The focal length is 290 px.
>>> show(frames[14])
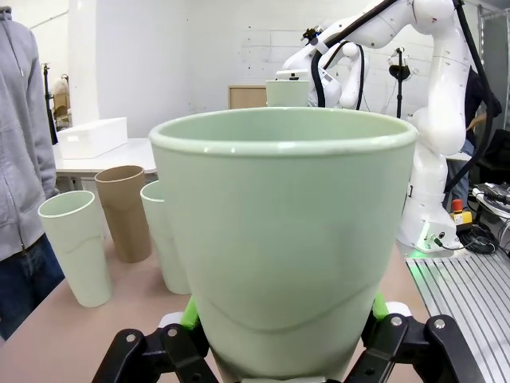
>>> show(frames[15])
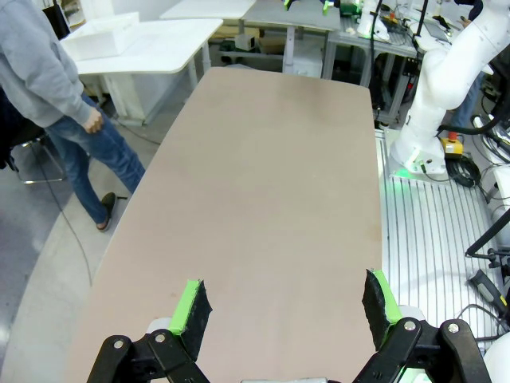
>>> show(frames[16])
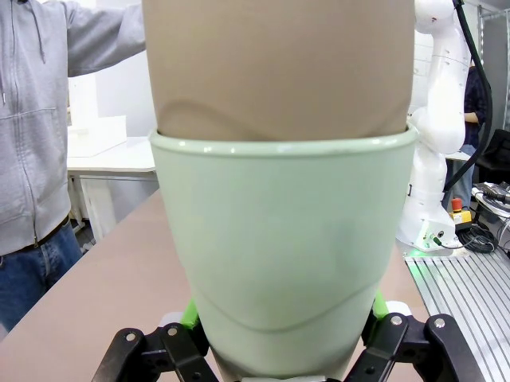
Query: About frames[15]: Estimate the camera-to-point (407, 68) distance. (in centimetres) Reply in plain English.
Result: Point (407, 68) sits about 175.5 centimeters away.
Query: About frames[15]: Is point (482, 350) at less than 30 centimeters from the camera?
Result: No
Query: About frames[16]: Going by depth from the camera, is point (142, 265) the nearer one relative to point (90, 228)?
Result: Yes
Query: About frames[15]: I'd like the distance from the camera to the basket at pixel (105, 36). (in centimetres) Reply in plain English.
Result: About 110.6 centimeters from the camera.
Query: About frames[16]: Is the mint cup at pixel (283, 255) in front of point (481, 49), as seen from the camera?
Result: Yes
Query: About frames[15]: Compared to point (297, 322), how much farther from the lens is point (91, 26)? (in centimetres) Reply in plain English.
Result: Roughly 71.2 centimeters farther from the camera.
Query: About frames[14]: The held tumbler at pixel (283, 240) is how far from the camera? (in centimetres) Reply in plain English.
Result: Looks like 6.1 centimeters.
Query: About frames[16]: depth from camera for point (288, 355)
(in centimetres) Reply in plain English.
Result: It's 8.3 centimeters away.
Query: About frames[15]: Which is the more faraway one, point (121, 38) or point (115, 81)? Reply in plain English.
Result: That would be point (115, 81).
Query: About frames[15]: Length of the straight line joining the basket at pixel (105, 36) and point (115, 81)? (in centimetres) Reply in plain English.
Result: Looks like 96.0 centimeters.
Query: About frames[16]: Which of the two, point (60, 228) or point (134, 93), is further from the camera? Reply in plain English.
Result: Point (134, 93) is farther.
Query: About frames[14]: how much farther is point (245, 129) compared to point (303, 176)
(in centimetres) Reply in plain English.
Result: Around 6.1 centimeters, I think.
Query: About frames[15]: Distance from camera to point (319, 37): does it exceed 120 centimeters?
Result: Yes
